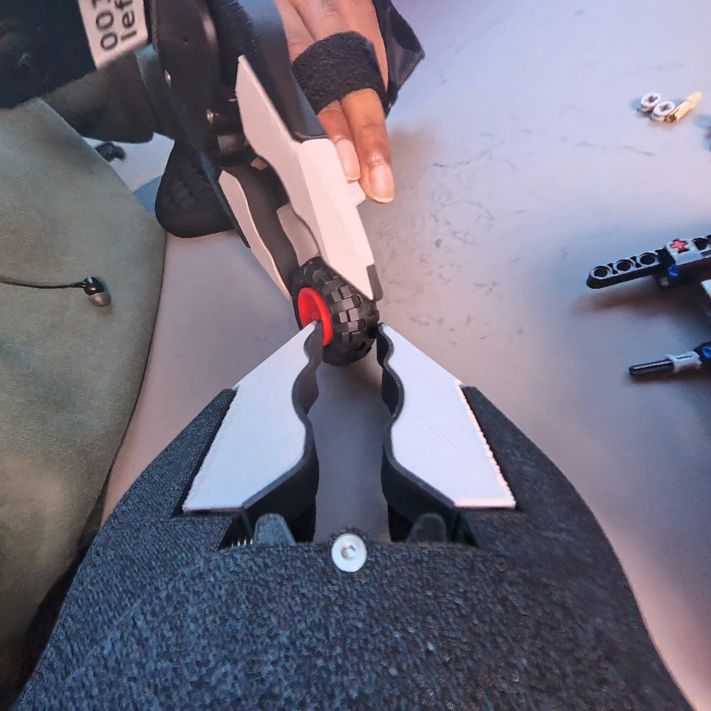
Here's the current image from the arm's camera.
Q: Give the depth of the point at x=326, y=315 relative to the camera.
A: 14.2 centimetres.
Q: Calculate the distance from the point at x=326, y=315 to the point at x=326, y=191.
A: 5.1 centimetres.
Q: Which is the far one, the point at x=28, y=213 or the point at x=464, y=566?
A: The point at x=28, y=213.
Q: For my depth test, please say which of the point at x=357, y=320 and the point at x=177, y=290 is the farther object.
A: The point at x=177, y=290.
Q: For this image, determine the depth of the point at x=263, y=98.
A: 11.5 centimetres.
